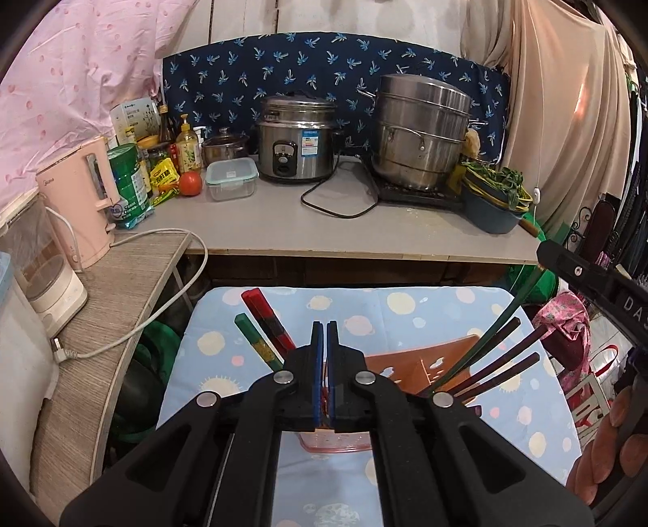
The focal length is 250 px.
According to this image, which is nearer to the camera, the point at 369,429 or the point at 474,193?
the point at 369,429

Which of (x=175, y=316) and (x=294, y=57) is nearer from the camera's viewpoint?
(x=175, y=316)

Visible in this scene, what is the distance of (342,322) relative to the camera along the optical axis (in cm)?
40.4

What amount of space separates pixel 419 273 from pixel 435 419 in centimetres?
66.5

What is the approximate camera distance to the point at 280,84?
2.447ft

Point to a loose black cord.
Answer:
(332, 213)

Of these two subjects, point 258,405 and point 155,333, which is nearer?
point 258,405

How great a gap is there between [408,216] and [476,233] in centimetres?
20.9

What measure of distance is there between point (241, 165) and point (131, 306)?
51.7cm

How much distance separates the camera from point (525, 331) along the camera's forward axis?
381 millimetres

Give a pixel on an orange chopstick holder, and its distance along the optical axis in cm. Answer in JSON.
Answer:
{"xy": [405, 363], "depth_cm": 21.8}

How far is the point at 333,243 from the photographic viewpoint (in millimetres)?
513

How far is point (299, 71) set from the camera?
0.709m

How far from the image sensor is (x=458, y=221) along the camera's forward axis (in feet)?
2.124

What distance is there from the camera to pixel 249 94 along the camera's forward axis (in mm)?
768

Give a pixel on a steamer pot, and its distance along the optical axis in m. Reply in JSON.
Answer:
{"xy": [421, 134], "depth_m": 0.535}

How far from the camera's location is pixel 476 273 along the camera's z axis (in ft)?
2.359

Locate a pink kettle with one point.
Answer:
(81, 202)

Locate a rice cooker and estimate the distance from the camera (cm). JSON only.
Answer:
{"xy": [297, 137], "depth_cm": 62.0}

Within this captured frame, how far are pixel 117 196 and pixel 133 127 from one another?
334 millimetres

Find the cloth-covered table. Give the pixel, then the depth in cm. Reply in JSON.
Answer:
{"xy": [445, 307], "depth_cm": 43.2}

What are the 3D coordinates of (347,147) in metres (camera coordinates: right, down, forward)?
(0.093, -0.485, 0.964)

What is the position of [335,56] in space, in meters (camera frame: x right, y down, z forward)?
(0.036, -0.745, 0.671)
